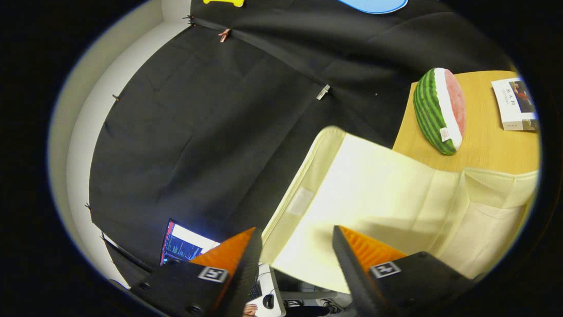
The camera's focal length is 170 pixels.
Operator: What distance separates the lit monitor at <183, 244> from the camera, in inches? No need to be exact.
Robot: 22 in
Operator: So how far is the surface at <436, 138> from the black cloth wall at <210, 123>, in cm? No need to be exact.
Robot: 89 cm
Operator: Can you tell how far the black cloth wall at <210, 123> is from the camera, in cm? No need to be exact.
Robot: 77 cm
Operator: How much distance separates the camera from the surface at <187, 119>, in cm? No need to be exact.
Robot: 76 cm
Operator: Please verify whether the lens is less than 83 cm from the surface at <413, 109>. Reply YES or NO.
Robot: YES
